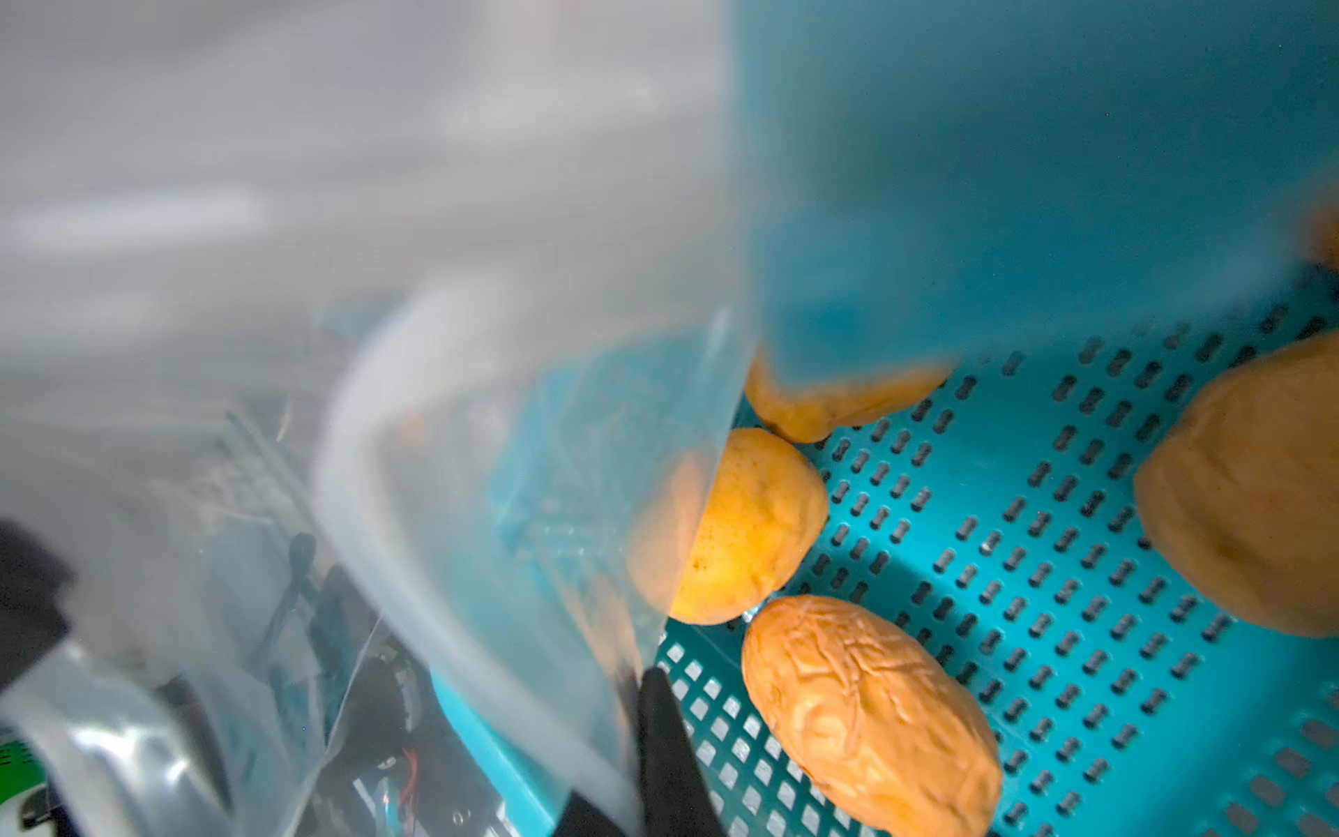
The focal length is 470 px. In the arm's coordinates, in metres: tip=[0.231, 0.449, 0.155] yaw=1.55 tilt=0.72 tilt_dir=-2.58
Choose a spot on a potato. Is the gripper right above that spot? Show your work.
Potato: at (890, 739)
Where the gripper would land: (752, 592)
Offset right in the picture ≈ 0.045 m
Offset up in the picture ≈ -0.039 m
Picture right, in the arm's axes = (cos(yaw), sin(yaw)) = (cos(1.55), sin(1.55)) = (0.021, 1.000)
Picture up, in the arm's axes = (-sin(yaw), cos(yaw)) = (-1.000, 0.021)
Move = offset right × picture right + offset up × picture up = 0.045 × (0.021, 1.000) + (-0.039) × (-1.000, 0.021) = (0.040, 0.044) m
Goal = tip + move = (0.231, 0.449) + (0.040, 0.044) = (0.271, 0.493) m
Distance to move = √(0.040² + 0.044²) = 0.059 m
Lined up (within 0.02 m)? 0.059 ≥ 0.02, so no
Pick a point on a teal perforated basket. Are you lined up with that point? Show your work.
Teal perforated basket: at (1164, 716)
Where the gripper would land: (752, 592)
Offset right in the picture ≈ 0.129 m
Offset up in the picture ≈ -0.034 m
Picture right, in the arm's axes = (cos(yaw), sin(yaw)) = (cos(1.55), sin(1.55)) = (0.021, 1.000)
Picture up, in the arm's axes = (-sin(yaw), cos(yaw)) = (-1.000, 0.021)
Move = offset right × picture right + offset up × picture up = 0.129 × (0.021, 1.000) + (-0.034) × (-1.000, 0.021) = (0.037, 0.128) m
Goal = tip + move = (0.231, 0.449) + (0.037, 0.128) = (0.268, 0.577) m
Distance to move = √(0.037² + 0.128²) = 0.133 m
Lined up (within 0.02 m)? 0.133 ≥ 0.02, so no
